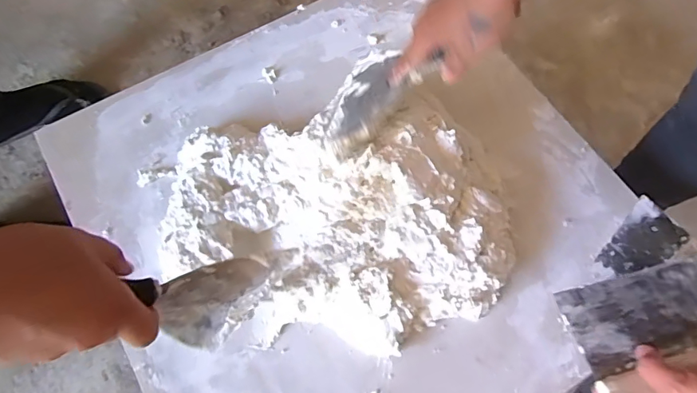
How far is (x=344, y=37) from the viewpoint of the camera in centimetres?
67.0

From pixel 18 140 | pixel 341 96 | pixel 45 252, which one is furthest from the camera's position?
pixel 18 140

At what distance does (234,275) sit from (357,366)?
0.183 metres

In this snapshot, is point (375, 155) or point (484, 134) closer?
point (375, 155)

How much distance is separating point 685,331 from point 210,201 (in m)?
0.492

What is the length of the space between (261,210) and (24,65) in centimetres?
87.9

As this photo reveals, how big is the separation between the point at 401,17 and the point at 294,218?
339mm

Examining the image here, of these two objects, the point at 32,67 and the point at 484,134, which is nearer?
the point at 484,134

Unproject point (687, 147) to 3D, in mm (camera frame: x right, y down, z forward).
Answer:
(415, -60, 586)

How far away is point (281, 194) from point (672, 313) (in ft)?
1.333

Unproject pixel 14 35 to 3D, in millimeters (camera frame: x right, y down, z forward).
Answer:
(-748, -360, 1071)

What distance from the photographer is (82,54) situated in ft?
3.464

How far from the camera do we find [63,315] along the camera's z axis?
29.0 centimetres

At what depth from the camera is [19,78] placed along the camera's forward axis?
3.512 ft

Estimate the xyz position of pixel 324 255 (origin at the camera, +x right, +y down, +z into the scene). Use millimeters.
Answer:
(-26, 62, 503)

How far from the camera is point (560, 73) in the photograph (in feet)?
3.265

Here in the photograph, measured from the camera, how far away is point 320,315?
1.649 feet

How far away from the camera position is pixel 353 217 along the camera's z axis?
507 mm

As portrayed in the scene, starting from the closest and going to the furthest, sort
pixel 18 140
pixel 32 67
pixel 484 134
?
pixel 484 134
pixel 18 140
pixel 32 67

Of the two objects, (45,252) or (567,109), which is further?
(567,109)

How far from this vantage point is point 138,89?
63.5 cm

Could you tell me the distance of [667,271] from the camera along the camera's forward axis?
1.564 feet

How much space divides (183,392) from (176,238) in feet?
0.529
